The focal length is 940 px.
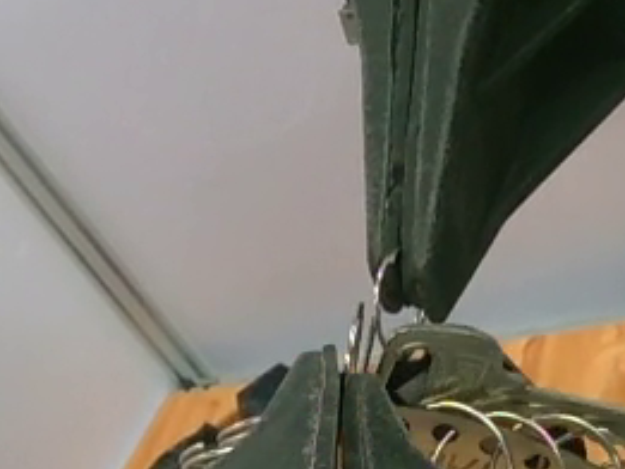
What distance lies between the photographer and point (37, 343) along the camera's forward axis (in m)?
0.959

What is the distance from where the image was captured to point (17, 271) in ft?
3.148

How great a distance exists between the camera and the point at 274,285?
97.6cm

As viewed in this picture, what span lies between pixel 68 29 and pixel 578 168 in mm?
467

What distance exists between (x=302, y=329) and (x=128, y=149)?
26.2 centimetres

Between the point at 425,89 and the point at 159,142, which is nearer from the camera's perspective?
the point at 425,89

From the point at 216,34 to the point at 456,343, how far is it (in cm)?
68.3

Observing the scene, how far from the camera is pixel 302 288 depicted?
0.964m

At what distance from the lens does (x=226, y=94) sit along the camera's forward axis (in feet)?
2.763

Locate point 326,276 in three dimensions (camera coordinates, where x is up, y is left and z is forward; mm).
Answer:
(-43, -15, 942)

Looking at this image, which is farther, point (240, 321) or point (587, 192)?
point (240, 321)

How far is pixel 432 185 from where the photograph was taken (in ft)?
0.482

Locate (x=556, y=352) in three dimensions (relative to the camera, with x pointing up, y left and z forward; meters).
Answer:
(-0.100, -0.205, 0.775)

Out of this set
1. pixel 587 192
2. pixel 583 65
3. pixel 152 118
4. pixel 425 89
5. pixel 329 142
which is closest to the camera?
pixel 425 89

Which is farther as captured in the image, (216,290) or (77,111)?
(216,290)

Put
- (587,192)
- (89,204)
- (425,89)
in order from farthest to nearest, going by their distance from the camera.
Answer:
(89,204) → (587,192) → (425,89)

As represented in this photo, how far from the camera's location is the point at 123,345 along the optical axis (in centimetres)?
105.1

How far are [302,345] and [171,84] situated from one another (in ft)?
1.068

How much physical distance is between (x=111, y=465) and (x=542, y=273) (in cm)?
49.7

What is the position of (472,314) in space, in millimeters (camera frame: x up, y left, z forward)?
(-78, -156, 905)

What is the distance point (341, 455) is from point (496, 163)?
0.077 metres

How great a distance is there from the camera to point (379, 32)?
6.11 inches

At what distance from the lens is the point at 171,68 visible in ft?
2.772
